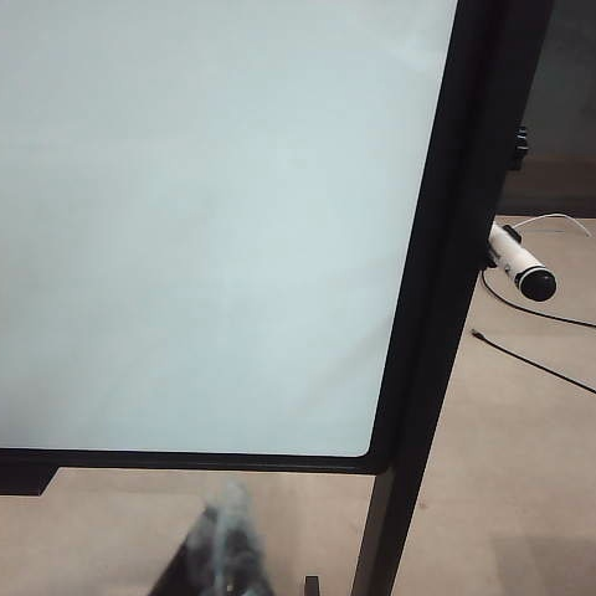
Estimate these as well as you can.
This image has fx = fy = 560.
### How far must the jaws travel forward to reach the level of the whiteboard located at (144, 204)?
Approx. 20.8 centimeters

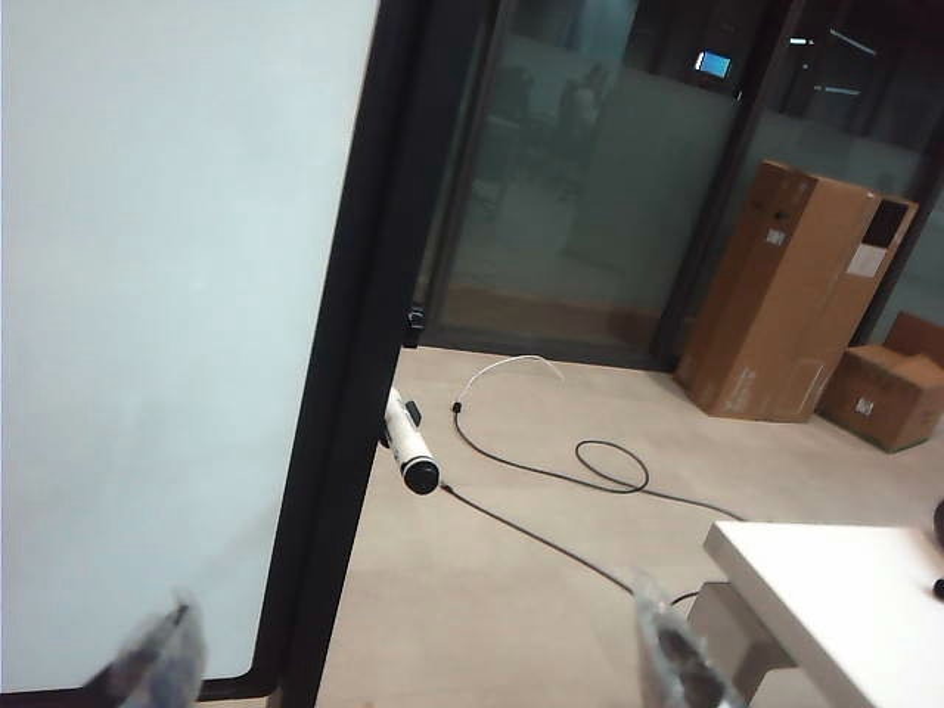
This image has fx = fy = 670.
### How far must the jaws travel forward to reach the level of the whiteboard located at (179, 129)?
Approx. 18.8 centimeters

